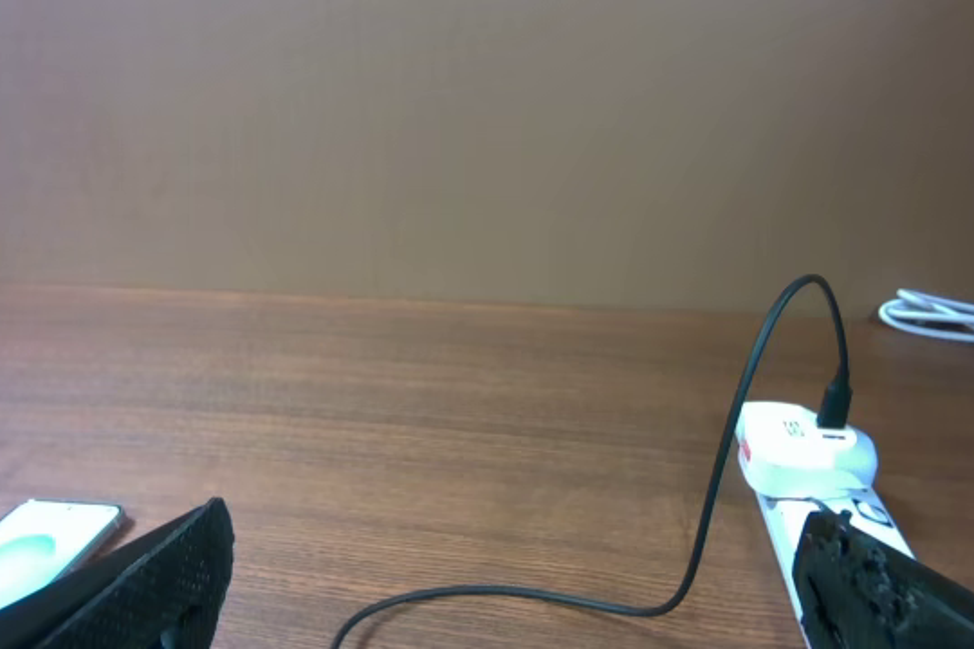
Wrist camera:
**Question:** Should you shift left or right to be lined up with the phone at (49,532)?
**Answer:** Left

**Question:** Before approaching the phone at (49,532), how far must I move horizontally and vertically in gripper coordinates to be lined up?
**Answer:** Left 0.267 m, down 0.175 m

